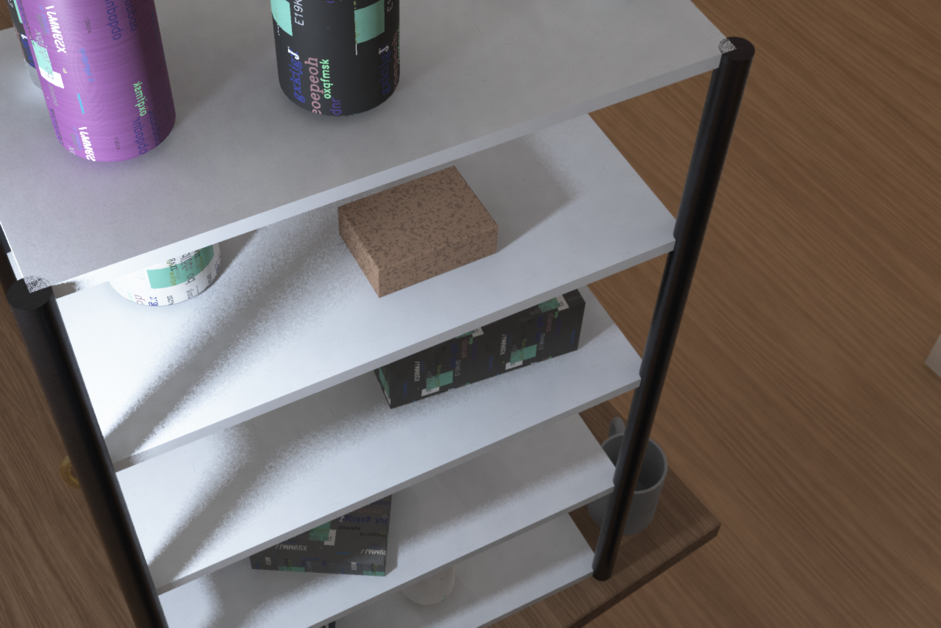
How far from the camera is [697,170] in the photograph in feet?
2.693

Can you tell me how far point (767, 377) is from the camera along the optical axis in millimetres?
2448

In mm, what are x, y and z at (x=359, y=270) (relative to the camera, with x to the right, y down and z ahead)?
(-74, -29, 851)

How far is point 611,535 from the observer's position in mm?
1198

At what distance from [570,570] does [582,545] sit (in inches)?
1.22

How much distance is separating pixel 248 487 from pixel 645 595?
4.438 ft

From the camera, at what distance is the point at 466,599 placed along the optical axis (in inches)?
48.88

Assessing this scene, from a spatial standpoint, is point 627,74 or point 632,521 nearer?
point 627,74

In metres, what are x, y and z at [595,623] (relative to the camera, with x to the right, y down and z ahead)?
(0.208, 0.513, 2.123)

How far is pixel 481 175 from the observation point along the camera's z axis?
90.9 centimetres

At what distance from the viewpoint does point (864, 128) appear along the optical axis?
288.8 cm

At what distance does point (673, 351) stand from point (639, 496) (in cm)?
125.9

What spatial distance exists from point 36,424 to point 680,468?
1284 millimetres

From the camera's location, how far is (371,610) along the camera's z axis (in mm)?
1231

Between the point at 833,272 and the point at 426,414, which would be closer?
the point at 426,414

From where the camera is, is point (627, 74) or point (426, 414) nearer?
point (627, 74)

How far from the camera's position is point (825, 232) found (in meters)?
2.686
